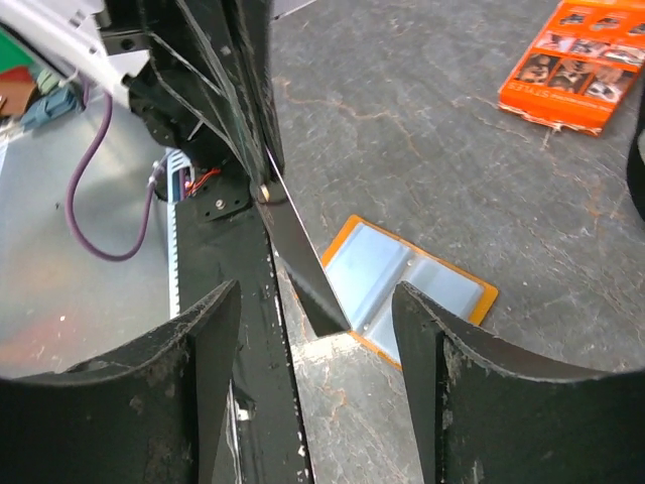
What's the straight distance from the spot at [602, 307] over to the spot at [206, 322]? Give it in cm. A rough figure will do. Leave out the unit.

32

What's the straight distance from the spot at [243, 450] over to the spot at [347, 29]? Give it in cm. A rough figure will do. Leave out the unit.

53

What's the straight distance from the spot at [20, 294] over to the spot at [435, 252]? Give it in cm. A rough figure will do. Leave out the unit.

54

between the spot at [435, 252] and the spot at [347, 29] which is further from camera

spot at [347, 29]

